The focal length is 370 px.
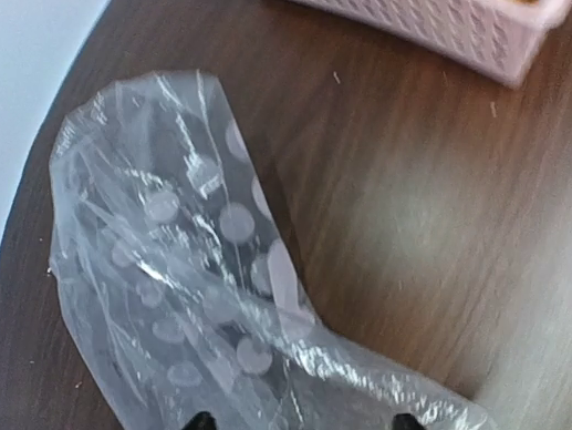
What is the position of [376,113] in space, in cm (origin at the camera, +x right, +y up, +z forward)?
(6.4, 7.3, 25.5)

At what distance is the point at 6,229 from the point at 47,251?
0.152 m

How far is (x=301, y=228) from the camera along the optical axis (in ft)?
0.852

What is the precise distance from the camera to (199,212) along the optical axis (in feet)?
0.908

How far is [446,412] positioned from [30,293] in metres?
0.478

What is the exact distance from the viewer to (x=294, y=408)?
0.749 feet

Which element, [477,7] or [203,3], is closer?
[477,7]

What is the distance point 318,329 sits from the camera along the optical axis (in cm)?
23.7

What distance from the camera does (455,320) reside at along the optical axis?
20.5 centimetres

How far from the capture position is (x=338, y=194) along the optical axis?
254mm

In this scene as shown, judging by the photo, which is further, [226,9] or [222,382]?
[226,9]

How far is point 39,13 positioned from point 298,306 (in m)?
0.537

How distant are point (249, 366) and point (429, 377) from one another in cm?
12.2

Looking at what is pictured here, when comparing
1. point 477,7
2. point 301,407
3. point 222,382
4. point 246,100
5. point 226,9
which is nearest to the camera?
point 477,7

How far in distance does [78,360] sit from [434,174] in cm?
38.3

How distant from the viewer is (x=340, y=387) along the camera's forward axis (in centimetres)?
22.1

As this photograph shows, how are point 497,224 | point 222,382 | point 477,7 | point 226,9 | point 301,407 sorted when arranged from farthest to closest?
point 226,9 > point 222,382 > point 301,407 > point 497,224 > point 477,7

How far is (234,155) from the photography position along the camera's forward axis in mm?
281

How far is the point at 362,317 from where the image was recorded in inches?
9.03

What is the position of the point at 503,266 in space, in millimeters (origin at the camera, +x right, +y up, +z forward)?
(133, -30, 199)

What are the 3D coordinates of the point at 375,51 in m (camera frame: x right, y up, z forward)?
(0.068, 0.128, 0.266)

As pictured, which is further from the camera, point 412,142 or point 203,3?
point 203,3

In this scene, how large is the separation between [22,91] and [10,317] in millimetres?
326
